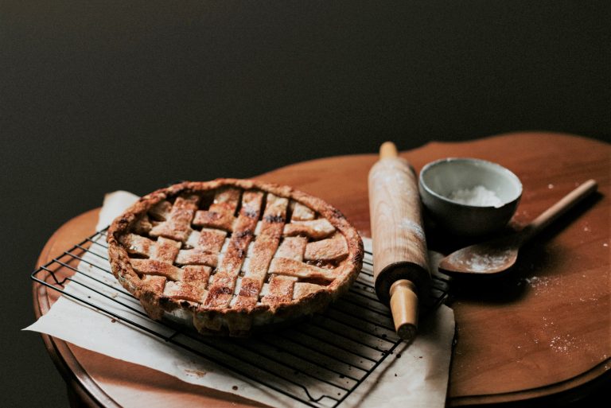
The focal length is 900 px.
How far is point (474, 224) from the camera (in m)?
0.993
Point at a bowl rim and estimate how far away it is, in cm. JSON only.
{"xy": [472, 161], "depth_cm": 107.6}
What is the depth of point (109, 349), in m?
0.845
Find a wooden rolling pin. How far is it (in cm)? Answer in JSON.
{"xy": [397, 238], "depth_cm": 90.9}
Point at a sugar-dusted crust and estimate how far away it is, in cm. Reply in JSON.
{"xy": [234, 312], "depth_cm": 82.8}
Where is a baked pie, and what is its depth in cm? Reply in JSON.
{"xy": [234, 253], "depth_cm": 92.1}
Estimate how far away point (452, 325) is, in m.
0.887
